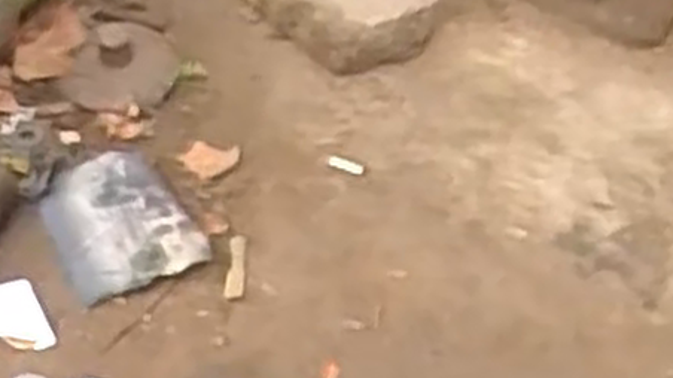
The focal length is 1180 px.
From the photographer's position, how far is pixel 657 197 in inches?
40.27

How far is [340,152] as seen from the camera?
1.045 meters

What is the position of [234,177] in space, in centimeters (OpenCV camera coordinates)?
(-8.9, -1.0, 103.2)

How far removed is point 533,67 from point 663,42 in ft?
0.430

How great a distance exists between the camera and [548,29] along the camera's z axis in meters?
1.140

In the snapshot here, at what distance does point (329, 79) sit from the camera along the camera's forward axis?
1095 mm

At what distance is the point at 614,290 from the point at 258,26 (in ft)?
1.353

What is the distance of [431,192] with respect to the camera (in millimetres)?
1017

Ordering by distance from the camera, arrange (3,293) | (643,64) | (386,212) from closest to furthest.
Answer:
(3,293) < (386,212) < (643,64)

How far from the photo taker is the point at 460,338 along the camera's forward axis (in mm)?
933

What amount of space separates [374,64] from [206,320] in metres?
0.310

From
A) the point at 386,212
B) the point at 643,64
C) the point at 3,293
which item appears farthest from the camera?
the point at 643,64

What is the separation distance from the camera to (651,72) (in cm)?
110.6

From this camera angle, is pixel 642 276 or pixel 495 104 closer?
pixel 642 276

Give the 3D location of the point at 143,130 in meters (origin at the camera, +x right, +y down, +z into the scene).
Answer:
(-0.176, -0.054, 1.072)

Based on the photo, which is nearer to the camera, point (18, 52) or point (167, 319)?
point (167, 319)

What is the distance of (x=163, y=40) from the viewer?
112.0cm

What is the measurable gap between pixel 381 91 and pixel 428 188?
0.118 meters

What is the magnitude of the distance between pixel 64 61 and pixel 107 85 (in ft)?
0.149

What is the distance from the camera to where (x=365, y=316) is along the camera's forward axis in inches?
37.22

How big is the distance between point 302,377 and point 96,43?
39.1 centimetres

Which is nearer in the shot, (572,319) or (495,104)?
(572,319)

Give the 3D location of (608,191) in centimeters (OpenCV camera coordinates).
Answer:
(23.0, 0.3, 103.2)
